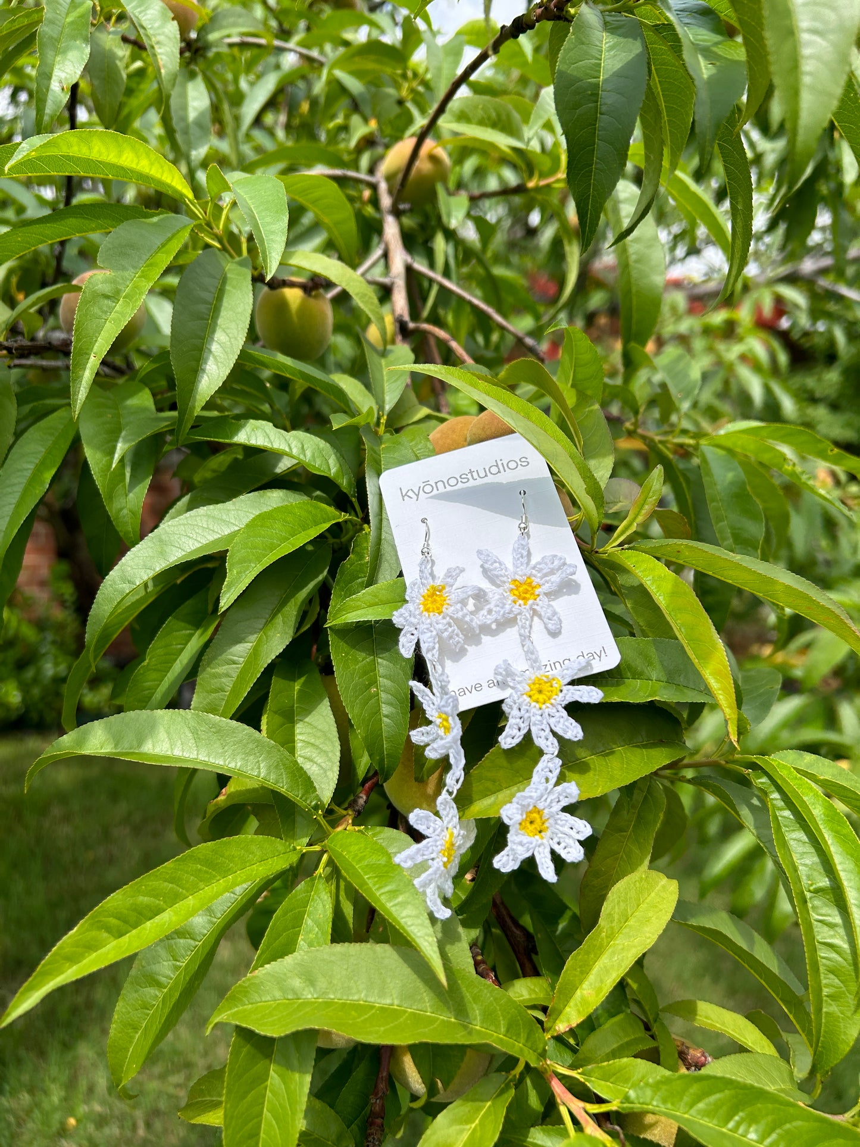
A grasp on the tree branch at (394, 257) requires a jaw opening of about 1.2 cm.
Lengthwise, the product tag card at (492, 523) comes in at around 8.6 cm.
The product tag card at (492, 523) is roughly 6.1 cm across.
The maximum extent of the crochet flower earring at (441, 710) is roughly 13.0 cm.
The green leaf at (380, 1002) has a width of 2.8 cm.
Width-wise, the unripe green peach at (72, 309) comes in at 3.8 cm.
